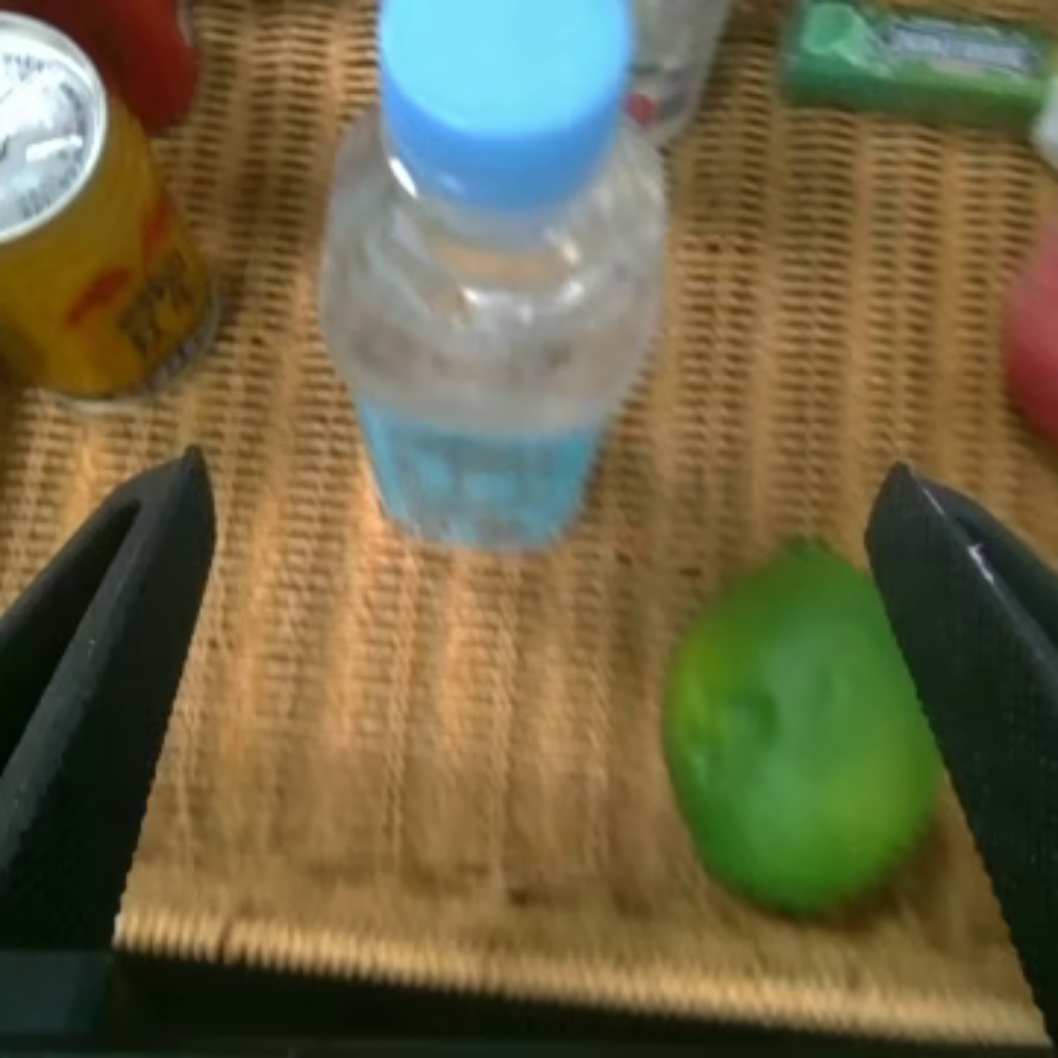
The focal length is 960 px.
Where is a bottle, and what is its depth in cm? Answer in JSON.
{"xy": [492, 260], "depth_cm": 14.5}
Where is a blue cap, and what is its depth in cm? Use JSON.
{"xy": [498, 69], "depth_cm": 12.0}
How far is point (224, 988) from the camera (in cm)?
25.3
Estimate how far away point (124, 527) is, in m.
0.109
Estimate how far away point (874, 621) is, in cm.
21.3
